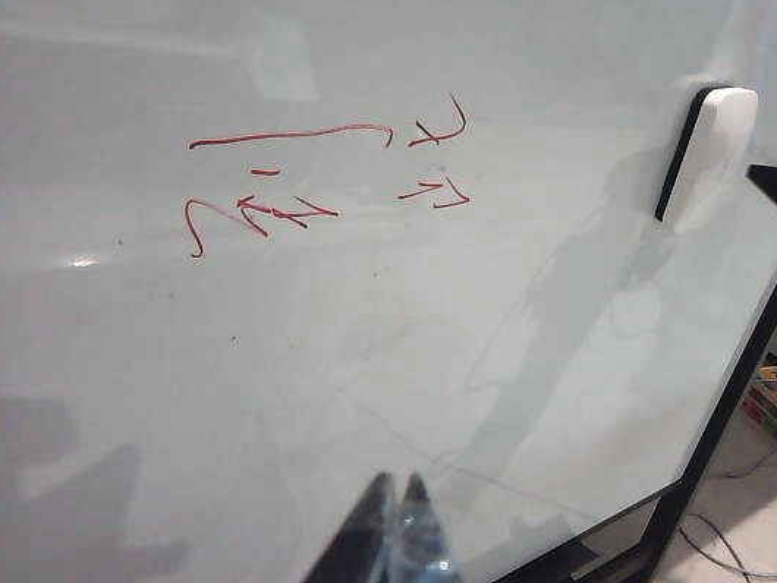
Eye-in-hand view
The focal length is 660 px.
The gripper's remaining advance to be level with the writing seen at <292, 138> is 0.262m.
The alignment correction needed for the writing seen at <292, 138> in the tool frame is 0.083m to the left and 0.046m down.
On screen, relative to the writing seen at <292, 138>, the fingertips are lower.
